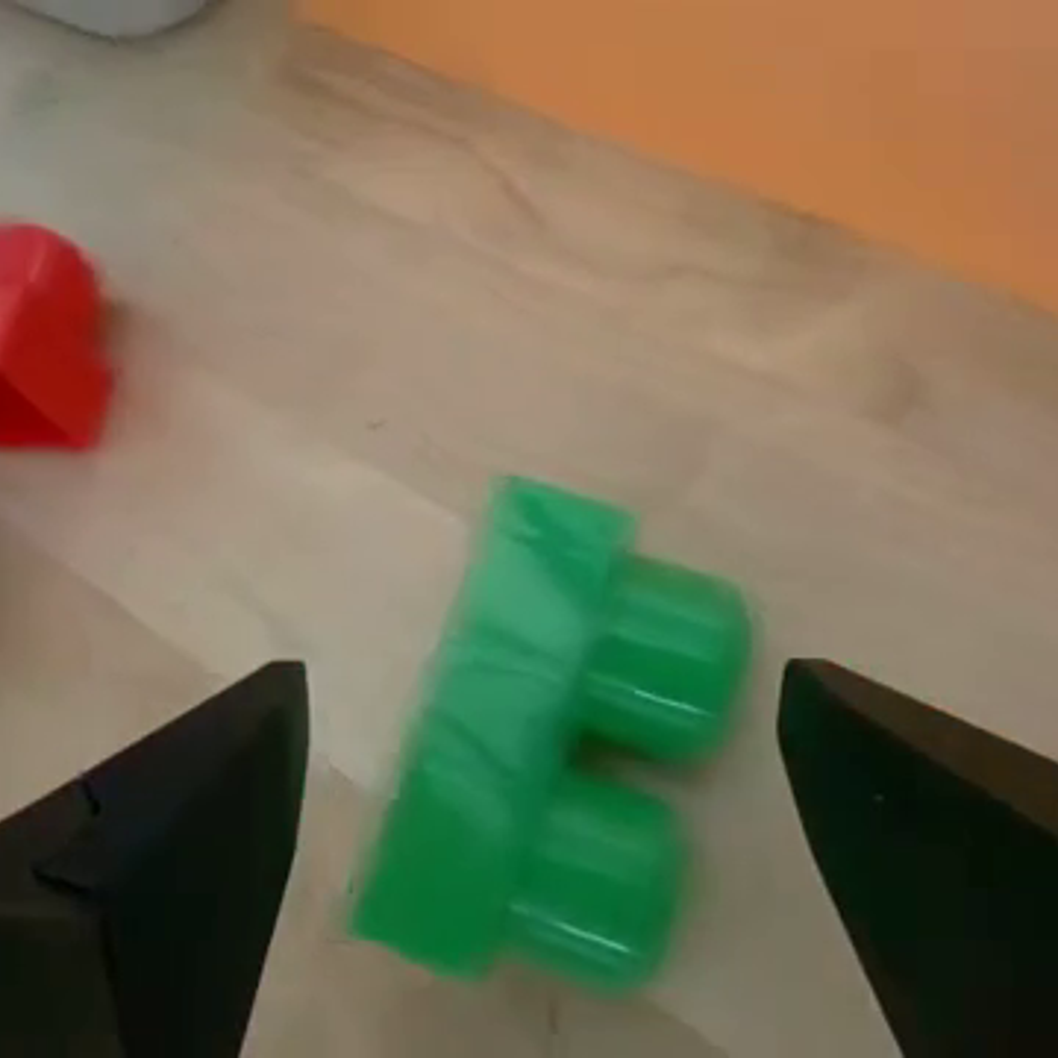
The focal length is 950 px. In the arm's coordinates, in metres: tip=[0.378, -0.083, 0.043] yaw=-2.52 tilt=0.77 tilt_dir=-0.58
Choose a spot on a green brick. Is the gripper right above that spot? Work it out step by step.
Green brick: pixel (553, 721)
Going straight down, the gripper lands at: (571, 714)
Error right in the picture: about -0.002 m
Error up in the picture: about -0.001 m
Picture right, in the arm's axes = (cos(yaw), sin(yaw)) = (cos(-2.52), sin(-2.52)) = (-0.813, -0.582)
Picture up, in the arm's axes = (-sin(yaw), cos(yaw)) = (0.582, -0.813)
Move = error right * picture right + error up * picture up = -0.002 * (-0.813, -0.582) + (-0.001) * (0.582, -0.813) = (0.001, 0.002) m
Target = tip + move = (0.378, -0.083) + (0.001, 0.002) = (0.379, -0.081) m
Distance to move = sqrt(0.001^2 + 0.002^2) = 0.002 m
Lined up (within 0.02 m)? 0.002 < 0.02, so yes
